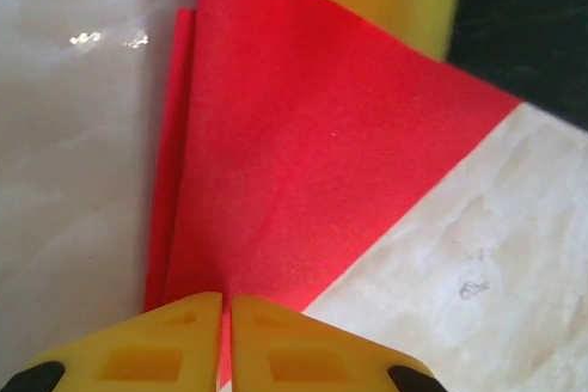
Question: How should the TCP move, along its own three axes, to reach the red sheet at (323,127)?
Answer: 2.1 cm to the right; 3.0 cm up; 2.4 cm forward.

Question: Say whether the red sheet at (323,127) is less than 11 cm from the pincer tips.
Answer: Yes.

